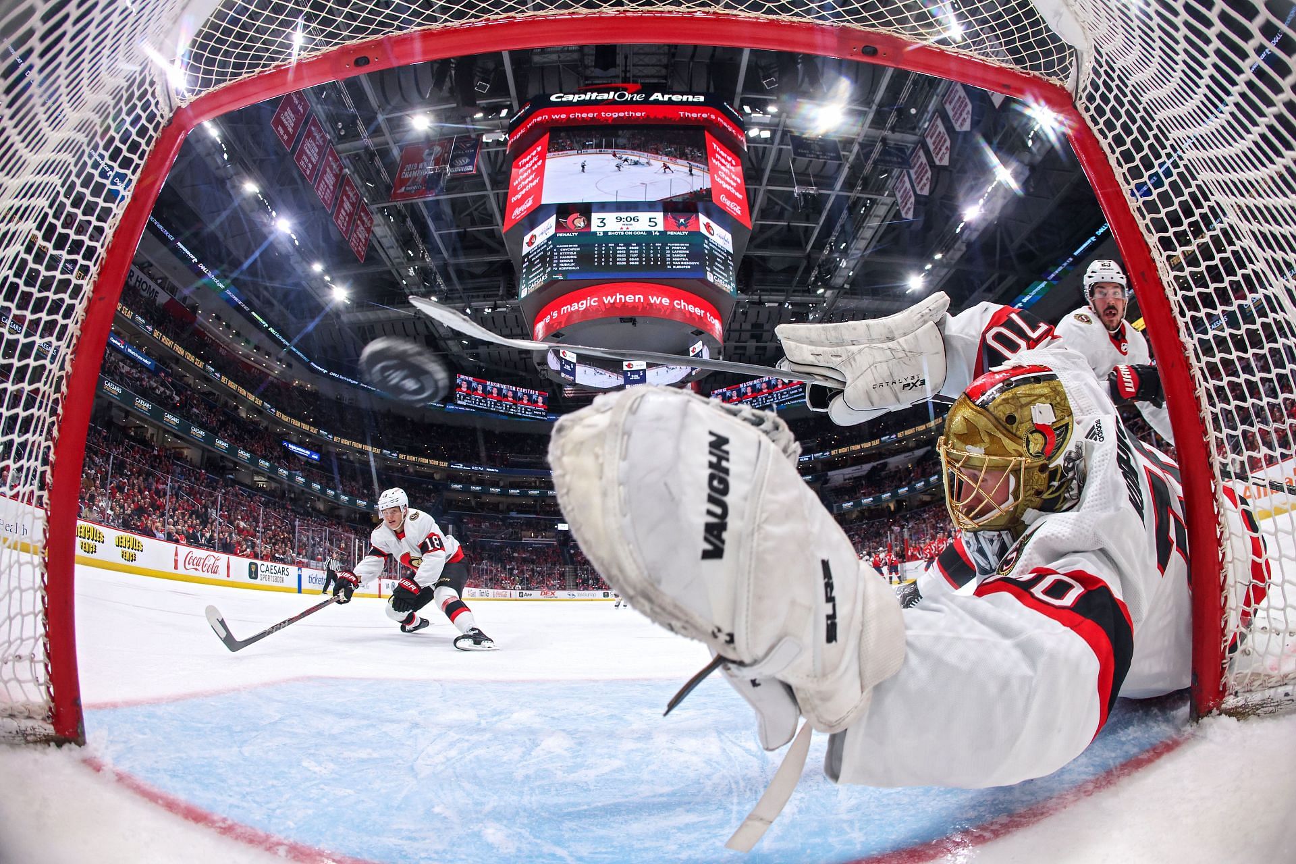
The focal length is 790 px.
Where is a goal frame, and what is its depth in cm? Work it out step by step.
Position in the image: (635, 30)
Edges: (100, 275), (1152, 256)
Size in pixels = sqrt((1152 - 100)^2 + (275 - 256)^2) = 1052 px
Real size: about 176.8 cm
Distance = focal length * real size / size in pixels = 790 * 176.8 / 1052 = 132.8 cm
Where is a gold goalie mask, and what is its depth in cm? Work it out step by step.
Position in the image: (1008, 449)
Edges: (984, 530), (1036, 366)
Size in pixels = sqrt((1036 - 984)^2 + (530 - 366)^2) = 172 px
Real size: about 26.7 cm
Distance = focal length * real size / size in pixels = 790 * 26.7 / 172 = 122.6 cm
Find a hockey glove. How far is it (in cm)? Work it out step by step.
Position in the image: (726, 547)
Edges: (576, 412), (879, 682)
Size in pixels = sqrt((879 - 576)^2 + (682 - 412)^2) = 406 px
Real size: about 37.7 cm
Distance = focal length * real size / size in pixels = 790 * 37.7 / 406 = 73.4 cm
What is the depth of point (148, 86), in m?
1.350
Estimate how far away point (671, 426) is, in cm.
72.7
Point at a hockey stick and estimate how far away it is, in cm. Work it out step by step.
Position in the image: (608, 355)
Edges: (410, 301), (842, 386)
Size in pixels = sqrt((842 - 410)^2 + (386 - 301)^2) = 440 px
Real size: about 98.9 cm
Distance = focal length * real size / size in pixels = 790 * 98.9 / 440 = 177.6 cm
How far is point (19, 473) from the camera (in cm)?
131.9
